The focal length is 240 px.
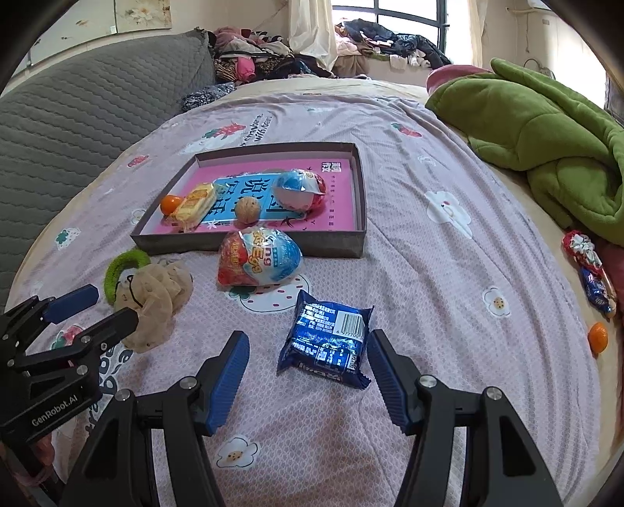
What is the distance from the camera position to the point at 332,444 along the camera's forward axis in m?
0.133

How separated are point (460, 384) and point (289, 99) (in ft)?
2.852

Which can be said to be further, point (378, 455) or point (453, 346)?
point (453, 346)

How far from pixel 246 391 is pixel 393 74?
2.926 metres

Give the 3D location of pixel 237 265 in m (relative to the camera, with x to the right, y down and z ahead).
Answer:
(-0.061, -0.007, 0.195)

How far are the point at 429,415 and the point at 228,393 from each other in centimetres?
7.4

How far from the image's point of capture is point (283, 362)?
16.7 cm

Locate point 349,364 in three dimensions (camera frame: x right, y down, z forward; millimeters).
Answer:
(28, 63, 156)

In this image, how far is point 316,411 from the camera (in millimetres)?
147

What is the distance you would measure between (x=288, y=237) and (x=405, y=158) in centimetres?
30.2

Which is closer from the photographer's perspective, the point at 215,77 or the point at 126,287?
the point at 126,287

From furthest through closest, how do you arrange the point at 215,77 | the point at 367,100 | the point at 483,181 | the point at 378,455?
the point at 215,77 → the point at 367,100 → the point at 483,181 → the point at 378,455

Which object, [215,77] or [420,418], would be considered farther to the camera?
[215,77]

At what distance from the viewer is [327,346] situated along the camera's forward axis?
0.163 meters

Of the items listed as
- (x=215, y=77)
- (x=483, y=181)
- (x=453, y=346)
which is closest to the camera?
(x=453, y=346)

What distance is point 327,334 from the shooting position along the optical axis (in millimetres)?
169

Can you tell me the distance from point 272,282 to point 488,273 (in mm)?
226

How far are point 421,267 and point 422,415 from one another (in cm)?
18.3

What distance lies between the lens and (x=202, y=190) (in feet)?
0.989

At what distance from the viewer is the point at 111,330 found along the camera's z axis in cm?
10.7

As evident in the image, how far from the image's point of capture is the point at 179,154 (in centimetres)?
45.5

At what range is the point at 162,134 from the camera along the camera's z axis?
1.942 feet

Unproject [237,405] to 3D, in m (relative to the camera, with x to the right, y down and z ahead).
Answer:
(-0.053, 0.096, 0.150)
